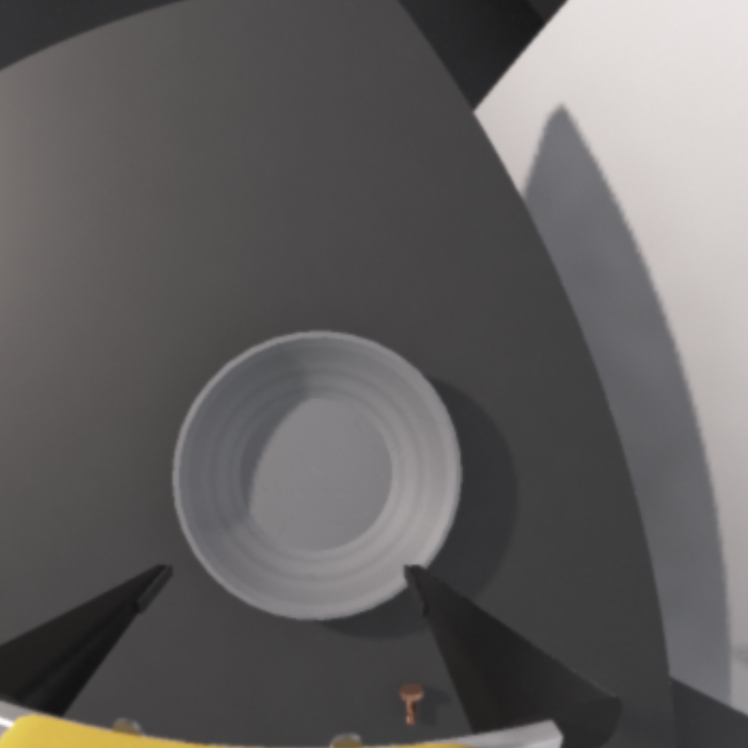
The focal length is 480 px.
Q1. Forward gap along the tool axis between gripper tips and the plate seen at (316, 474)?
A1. about 101 mm

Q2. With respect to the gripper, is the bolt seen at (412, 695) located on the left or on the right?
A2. right

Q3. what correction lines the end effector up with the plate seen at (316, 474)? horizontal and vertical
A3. right by 8 mm and up by 15 mm

